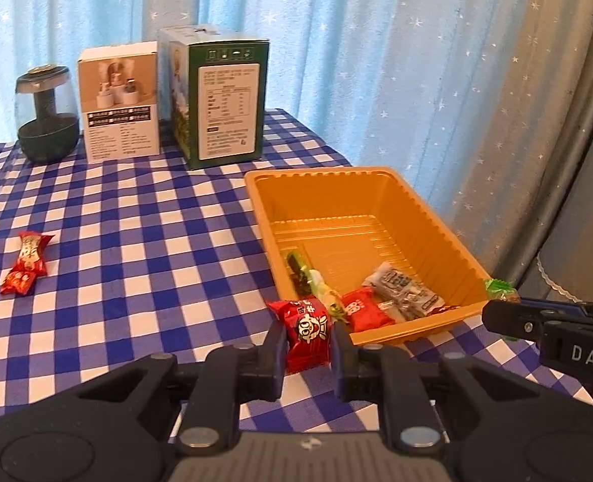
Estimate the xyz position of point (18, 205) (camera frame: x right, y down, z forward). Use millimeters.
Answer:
(-425, -53, 459)

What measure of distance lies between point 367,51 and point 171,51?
19.63 inches

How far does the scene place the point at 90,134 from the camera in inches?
21.61

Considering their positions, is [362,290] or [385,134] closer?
[362,290]

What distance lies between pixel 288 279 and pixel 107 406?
26.4 centimetres

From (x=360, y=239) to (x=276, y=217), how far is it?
0.374ft

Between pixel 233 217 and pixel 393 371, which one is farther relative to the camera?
pixel 233 217

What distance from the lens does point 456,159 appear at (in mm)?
1112

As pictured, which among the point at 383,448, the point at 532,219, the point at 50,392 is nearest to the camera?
the point at 383,448

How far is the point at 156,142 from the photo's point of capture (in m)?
0.603

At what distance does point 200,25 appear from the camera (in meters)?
0.658

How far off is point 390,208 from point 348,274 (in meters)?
0.126

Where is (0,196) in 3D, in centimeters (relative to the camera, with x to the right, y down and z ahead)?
(-48.4, -7.1, 47.1)

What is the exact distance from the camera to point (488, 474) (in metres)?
0.046

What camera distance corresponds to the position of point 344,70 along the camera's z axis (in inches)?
34.11

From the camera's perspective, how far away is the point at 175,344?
33.3cm

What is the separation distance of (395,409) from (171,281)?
0.362m

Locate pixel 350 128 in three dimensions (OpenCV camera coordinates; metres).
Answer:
(0.142, -0.299, 0.968)

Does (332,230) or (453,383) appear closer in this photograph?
(453,383)

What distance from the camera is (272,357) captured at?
104mm

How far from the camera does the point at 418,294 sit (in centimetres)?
38.7

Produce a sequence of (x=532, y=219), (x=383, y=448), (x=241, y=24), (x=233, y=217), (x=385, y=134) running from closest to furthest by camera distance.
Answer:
1. (x=383, y=448)
2. (x=233, y=217)
3. (x=241, y=24)
4. (x=385, y=134)
5. (x=532, y=219)

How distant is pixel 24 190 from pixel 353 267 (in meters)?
0.526
